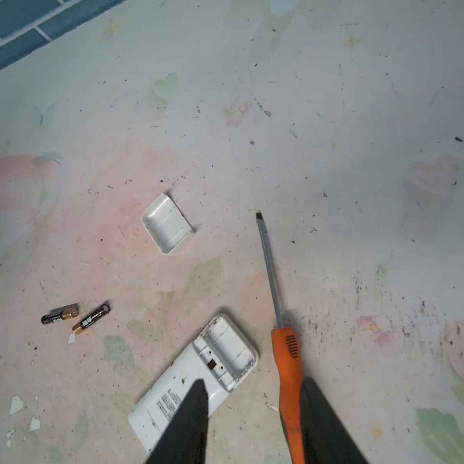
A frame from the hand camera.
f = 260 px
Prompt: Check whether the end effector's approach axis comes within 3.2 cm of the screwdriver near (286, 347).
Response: no

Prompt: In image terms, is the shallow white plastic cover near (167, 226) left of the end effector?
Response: yes

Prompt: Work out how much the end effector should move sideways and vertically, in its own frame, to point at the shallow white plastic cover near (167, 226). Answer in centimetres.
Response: It's 8.4 cm left and 2.3 cm down.

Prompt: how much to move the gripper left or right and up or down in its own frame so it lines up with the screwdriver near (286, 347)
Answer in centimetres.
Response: Move 3.1 cm right and 7.5 cm down.

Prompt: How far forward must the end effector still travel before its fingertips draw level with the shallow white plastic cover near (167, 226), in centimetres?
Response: About 19.5 cm.

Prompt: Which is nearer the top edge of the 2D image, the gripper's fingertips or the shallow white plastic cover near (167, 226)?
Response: The shallow white plastic cover near (167, 226) is nearer the top of the 2D image than the gripper's fingertips.

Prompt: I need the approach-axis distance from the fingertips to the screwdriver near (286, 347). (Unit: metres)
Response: I'd say 0.089 m.

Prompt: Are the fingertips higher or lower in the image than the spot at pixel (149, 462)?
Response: The fingertips are higher in the image.

